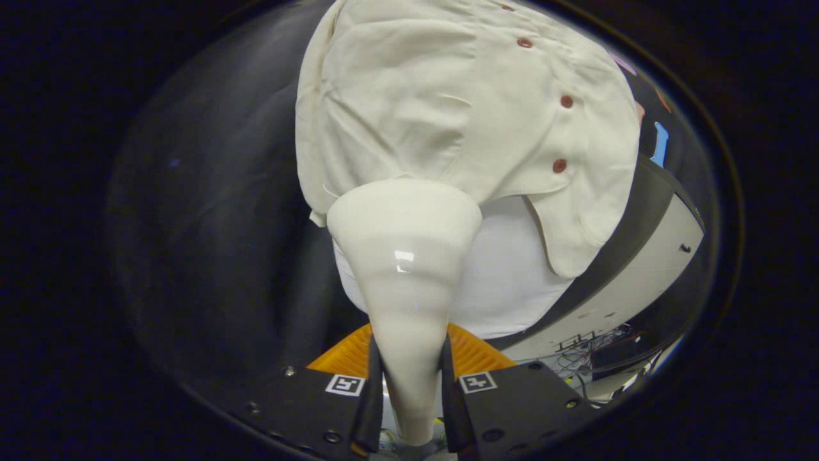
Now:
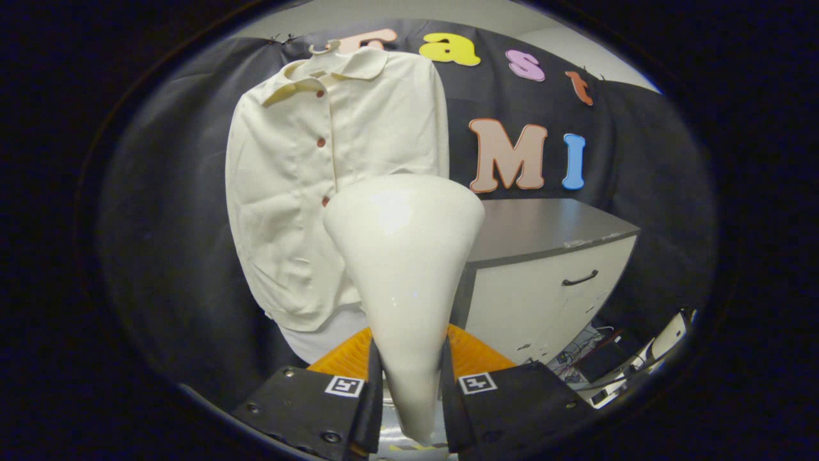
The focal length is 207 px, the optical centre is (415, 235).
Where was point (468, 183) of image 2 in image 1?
hidden
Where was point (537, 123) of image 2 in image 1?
out of view
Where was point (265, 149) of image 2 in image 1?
out of view
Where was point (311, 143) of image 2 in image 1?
out of view
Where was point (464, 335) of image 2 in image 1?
moved
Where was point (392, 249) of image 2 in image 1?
moved
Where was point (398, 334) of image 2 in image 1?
moved
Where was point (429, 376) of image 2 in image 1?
moved
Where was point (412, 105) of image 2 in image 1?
out of view
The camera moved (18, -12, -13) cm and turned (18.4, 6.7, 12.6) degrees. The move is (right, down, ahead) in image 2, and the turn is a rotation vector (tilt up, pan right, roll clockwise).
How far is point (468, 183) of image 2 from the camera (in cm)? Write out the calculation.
Same point in image 1: hidden, so can't triangulate
Depth by eye ≈ 63.8 cm
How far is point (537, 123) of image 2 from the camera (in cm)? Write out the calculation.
Same point in image 1: out of view, so can't triangulate
Depth by eye ≈ 54.9 cm
